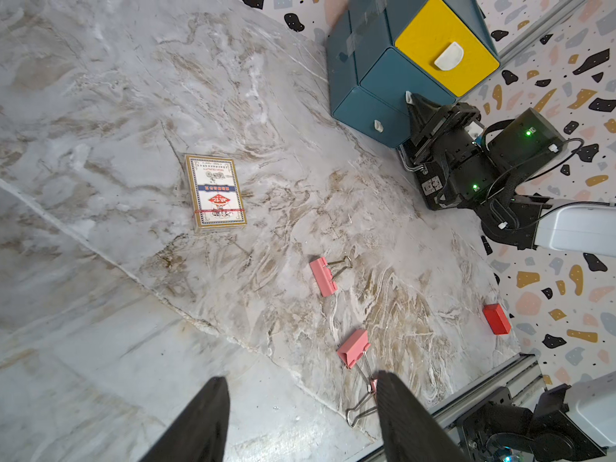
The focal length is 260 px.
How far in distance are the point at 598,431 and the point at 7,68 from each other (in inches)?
31.67

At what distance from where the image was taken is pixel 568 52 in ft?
2.06

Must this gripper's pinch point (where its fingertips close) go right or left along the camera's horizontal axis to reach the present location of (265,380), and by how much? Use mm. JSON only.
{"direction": "left", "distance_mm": 46}

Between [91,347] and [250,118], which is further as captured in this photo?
[250,118]

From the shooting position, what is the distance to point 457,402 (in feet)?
1.49

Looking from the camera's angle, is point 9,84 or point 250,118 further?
point 250,118

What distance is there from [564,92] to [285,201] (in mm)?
736

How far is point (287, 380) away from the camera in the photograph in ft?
0.98

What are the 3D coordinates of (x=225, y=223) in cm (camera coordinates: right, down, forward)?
(-9.7, -0.7, 30.1)

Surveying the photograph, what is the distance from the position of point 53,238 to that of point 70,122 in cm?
11.9

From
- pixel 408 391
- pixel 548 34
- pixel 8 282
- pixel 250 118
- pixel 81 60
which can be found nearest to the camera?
pixel 408 391

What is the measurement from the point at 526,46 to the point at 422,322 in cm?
72.5

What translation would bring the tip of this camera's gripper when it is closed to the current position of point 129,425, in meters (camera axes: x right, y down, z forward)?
(-0.153, 0.103, 0.121)

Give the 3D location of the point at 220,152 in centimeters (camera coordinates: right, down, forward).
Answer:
(-11.9, -9.9, 35.4)

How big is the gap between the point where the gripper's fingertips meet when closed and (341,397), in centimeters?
28.5

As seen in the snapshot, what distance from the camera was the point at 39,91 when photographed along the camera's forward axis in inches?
10.30

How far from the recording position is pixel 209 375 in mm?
259

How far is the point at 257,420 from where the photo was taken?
10.60 inches

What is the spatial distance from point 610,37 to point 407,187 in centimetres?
51.3

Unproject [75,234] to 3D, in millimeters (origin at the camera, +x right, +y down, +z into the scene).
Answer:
(-218, 3, 238)

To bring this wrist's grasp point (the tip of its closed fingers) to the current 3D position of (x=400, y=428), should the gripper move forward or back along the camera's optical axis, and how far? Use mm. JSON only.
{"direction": "back", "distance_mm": 22}

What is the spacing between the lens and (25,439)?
0.18 m

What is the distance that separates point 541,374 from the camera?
654 millimetres

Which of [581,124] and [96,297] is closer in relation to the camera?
[96,297]

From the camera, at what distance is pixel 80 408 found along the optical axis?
0.20 m

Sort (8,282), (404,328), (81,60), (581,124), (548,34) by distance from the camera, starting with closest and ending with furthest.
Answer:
1. (8,282)
2. (81,60)
3. (404,328)
4. (581,124)
5. (548,34)

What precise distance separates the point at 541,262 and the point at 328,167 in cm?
61.8
